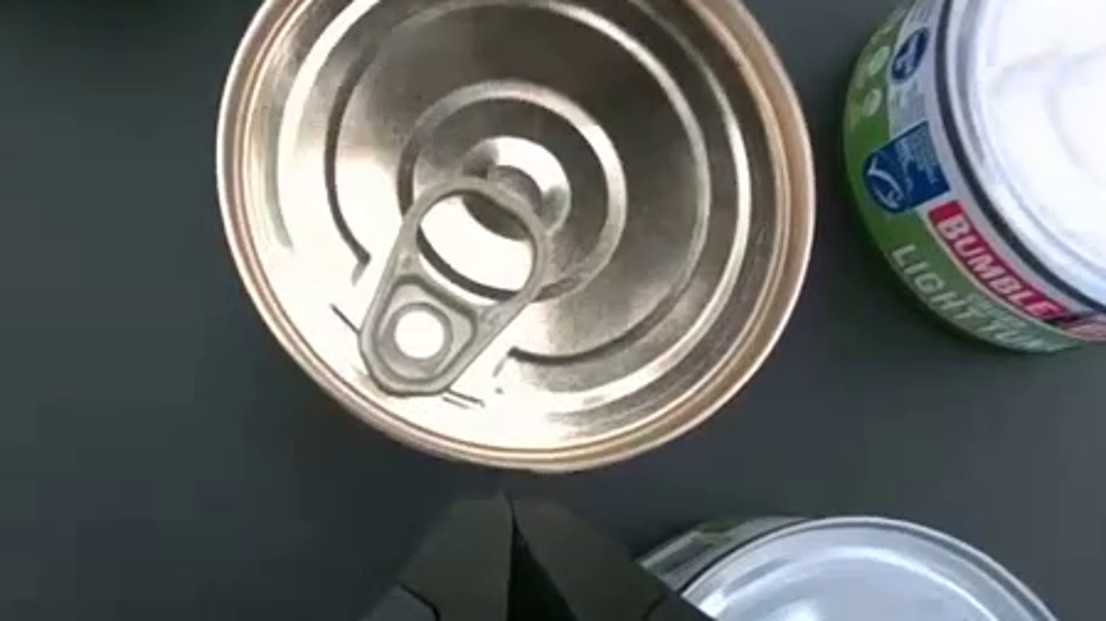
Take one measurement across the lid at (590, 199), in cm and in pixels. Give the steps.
Real size ~ 8.4 cm
Opposite edges: (222, 199), (811, 199)
Size in pixels = 811 - 222 = 589 px
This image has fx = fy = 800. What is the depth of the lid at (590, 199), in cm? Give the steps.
Distance = focal length * real size / size in pixels = 800 * 8.4 / 589 = 11.4 cm
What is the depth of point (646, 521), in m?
0.156
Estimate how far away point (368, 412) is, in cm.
10.6
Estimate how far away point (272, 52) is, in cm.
11.1
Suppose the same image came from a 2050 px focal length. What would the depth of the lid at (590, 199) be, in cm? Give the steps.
Distance = focal length * real size / size in pixels = 2050 * 8.4 / 589 = 29.2 cm
